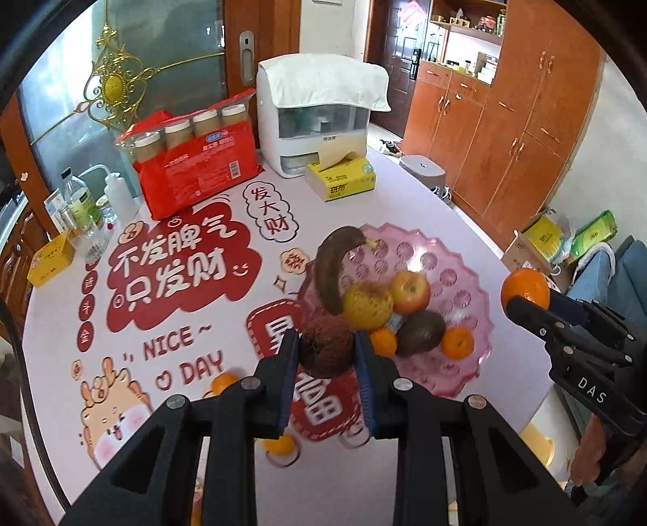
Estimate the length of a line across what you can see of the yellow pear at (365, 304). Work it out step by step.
Real size ≈ 6.7 cm
Edges: (342, 302), (393, 308)
Size in pixels = sqrt((393 - 342)^2 + (308 - 302)^2) = 51 px
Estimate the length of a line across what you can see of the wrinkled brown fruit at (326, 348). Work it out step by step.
Real size ≈ 3.1 cm
Edges: (326, 314), (326, 378)
Size in pixels = 378 - 314 = 64 px
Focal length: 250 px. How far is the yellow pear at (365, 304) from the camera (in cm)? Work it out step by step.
Depth = focal length * real size / size in pixels = 250 * 6.7 / 51 = 32.8 cm
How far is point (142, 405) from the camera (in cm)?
25.3
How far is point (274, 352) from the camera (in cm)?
32.7
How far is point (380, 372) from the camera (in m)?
0.084
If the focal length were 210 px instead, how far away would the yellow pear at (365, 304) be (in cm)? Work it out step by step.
Depth = focal length * real size / size in pixels = 210 * 6.7 / 51 = 27.6 cm
